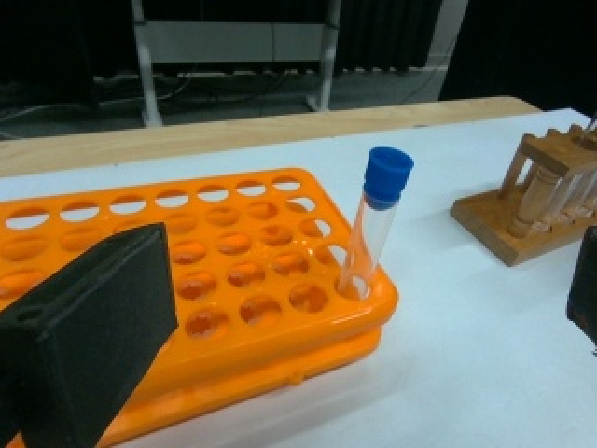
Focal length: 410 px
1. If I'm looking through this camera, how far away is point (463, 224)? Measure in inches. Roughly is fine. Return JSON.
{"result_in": 12}
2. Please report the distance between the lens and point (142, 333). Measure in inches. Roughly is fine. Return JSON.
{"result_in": 3}
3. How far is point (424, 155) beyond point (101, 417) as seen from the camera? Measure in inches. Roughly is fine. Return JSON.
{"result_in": 13}
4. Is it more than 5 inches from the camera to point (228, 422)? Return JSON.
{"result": true}
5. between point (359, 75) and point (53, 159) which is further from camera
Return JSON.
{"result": "point (359, 75)"}
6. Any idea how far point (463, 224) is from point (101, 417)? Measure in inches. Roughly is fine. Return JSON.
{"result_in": 12}
